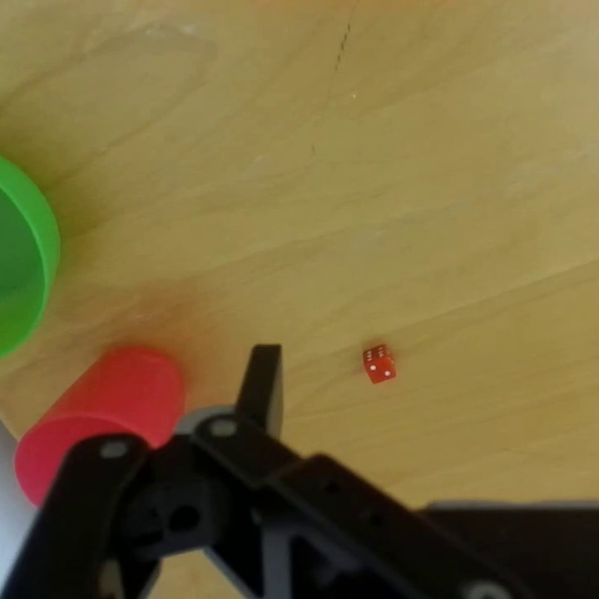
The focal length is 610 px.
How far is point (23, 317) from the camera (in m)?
0.323
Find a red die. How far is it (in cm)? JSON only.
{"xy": [377, 356], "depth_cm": 35.8}
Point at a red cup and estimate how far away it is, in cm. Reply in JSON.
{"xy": [126, 396], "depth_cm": 30.6}
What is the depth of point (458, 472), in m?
0.412
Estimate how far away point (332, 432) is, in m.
0.396
